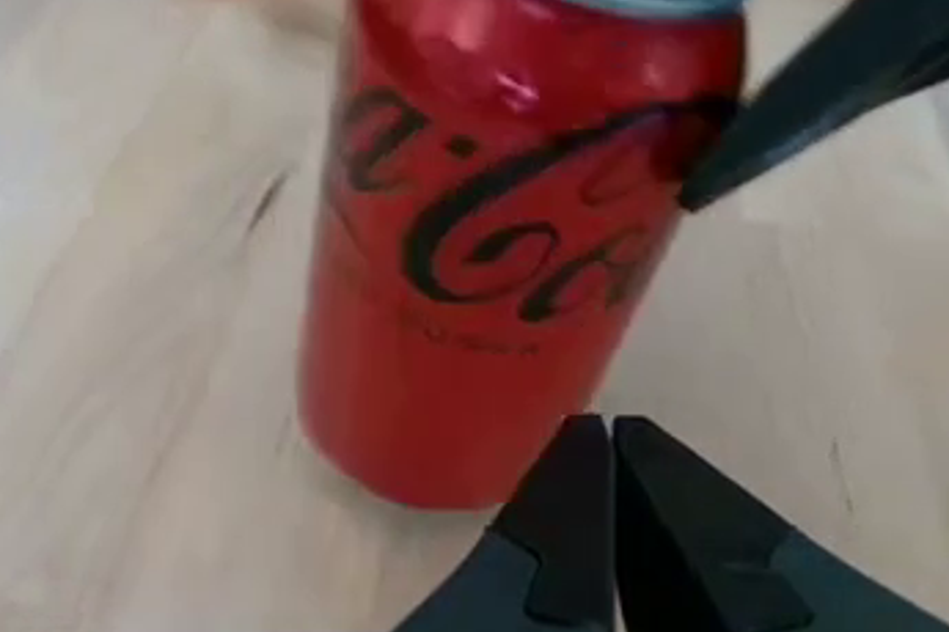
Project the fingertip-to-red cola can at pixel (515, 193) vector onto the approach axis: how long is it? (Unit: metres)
0.028 m
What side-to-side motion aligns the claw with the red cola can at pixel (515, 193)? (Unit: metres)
0.011 m to the left
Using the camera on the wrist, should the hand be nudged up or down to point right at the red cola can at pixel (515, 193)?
up
